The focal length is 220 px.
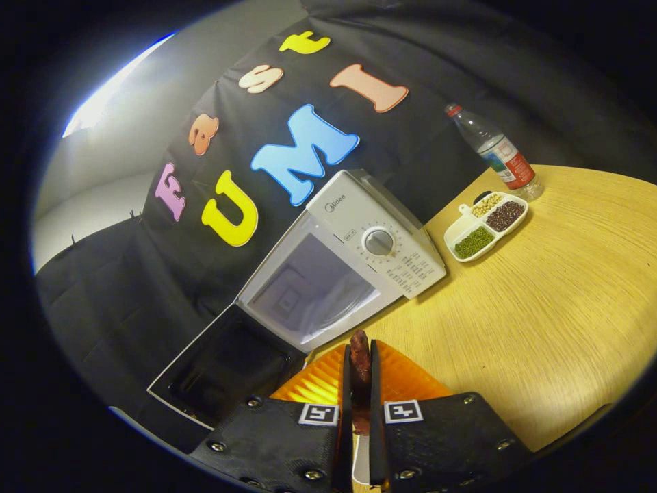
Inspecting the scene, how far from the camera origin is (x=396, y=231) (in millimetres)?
290

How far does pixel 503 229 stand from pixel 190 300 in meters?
1.355

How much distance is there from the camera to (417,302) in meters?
0.324

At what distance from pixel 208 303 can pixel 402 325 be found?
1149mm

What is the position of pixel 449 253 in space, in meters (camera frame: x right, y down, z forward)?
(0.212, 0.013, 0.353)

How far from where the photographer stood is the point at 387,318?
1.179ft

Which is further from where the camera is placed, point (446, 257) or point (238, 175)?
point (238, 175)

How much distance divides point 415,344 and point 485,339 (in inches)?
4.10

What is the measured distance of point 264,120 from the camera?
2.416 feet

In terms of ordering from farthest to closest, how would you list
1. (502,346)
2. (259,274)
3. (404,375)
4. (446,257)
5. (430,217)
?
(430,217)
(259,274)
(446,257)
(502,346)
(404,375)

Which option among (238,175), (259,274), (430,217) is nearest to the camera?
(259,274)

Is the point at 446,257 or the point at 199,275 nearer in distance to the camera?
the point at 446,257

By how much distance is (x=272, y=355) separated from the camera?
1.406ft

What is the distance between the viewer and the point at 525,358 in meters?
0.110

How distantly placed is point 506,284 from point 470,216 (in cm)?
21.3

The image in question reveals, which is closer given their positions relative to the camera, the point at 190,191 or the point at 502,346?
the point at 502,346

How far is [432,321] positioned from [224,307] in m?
1.118

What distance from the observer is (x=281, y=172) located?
0.783 m

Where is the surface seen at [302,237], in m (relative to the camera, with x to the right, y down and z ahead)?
(-0.042, -0.016, 0.366)

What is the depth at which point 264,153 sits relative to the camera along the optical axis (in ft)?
2.559

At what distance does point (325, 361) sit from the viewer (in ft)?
0.355

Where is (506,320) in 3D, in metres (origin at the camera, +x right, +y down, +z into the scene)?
(0.176, 0.085, 0.162)

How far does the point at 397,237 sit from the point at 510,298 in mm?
173
